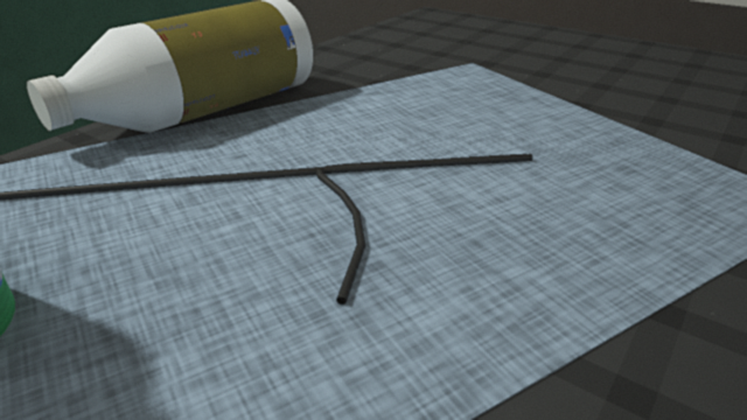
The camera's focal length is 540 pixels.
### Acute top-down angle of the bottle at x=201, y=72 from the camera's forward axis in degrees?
About 44 degrees.

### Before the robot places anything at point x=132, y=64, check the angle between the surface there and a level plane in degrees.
About 58 degrees.

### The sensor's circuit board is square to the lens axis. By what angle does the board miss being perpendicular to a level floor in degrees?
About 33 degrees.

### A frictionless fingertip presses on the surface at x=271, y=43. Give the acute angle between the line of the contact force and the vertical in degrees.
About 68 degrees.

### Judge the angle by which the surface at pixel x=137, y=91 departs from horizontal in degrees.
About 84 degrees.

